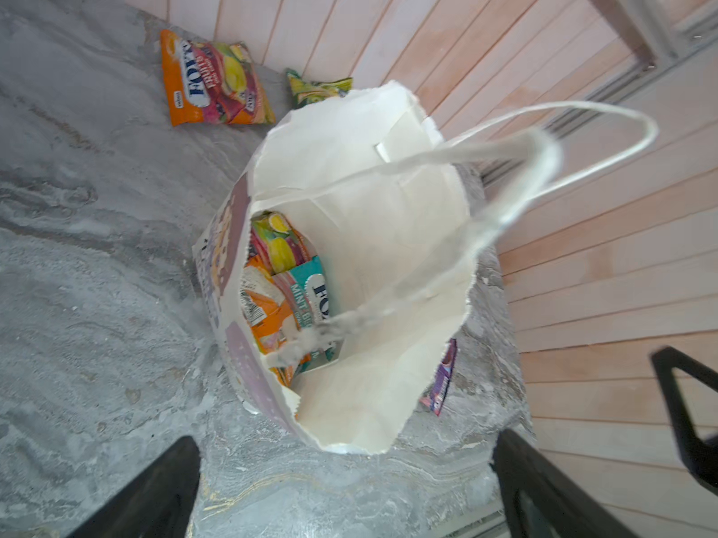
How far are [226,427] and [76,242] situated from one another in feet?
0.82

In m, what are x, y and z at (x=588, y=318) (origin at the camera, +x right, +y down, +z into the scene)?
(0.483, 0.100, 0.657)

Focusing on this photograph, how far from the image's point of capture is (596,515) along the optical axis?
62 millimetres

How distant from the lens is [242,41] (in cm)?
48.8

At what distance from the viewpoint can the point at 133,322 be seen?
1.039 ft

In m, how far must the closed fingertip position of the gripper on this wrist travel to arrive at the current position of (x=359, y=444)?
0.07

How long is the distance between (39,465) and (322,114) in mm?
373

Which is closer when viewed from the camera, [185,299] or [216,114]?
[185,299]

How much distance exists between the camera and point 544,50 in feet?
1.89

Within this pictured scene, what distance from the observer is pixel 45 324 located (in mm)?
278

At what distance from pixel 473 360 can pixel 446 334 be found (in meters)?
0.45

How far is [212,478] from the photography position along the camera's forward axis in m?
0.31

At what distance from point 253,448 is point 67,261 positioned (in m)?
0.28

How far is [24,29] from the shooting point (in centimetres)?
34.2

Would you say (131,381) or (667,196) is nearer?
(131,381)

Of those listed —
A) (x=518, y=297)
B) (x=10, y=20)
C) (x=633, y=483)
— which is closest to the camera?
(x=10, y=20)

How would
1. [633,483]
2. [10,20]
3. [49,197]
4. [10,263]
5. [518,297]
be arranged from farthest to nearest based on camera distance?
1. [518,297]
2. [633,483]
3. [10,20]
4. [49,197]
5. [10,263]

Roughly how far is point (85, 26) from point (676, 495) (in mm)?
1112

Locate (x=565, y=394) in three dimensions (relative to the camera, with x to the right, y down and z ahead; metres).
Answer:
(0.450, 0.257, 0.672)

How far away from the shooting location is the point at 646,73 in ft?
1.97

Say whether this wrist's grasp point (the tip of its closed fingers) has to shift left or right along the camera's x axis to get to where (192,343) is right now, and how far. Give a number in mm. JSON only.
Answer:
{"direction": "left", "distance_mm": 190}

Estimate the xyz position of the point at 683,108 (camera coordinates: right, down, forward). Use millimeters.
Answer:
(578, -268, 575)

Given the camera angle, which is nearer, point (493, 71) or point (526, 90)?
point (493, 71)

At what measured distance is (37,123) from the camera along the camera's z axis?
12.67 inches

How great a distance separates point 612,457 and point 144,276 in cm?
84.9

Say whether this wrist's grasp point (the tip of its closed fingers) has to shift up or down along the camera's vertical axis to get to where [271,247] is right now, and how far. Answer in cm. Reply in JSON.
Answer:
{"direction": "up", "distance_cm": 7.8}

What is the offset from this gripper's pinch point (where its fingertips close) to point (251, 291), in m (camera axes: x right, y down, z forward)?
(-0.109, -0.031, 0.220)
